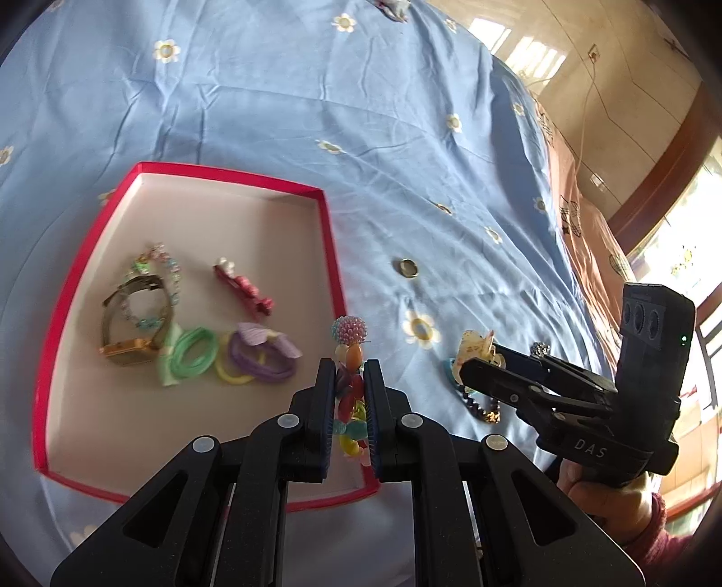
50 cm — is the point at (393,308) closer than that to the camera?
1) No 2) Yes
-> 2) Yes
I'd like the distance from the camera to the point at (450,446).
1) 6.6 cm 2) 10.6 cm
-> 1) 6.6 cm
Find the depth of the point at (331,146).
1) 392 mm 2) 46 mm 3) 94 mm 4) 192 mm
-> 1) 392 mm
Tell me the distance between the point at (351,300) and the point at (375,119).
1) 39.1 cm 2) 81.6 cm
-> 1) 39.1 cm
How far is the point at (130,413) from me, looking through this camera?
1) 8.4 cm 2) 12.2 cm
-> 2) 12.2 cm
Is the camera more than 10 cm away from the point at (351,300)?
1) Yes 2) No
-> 1) Yes
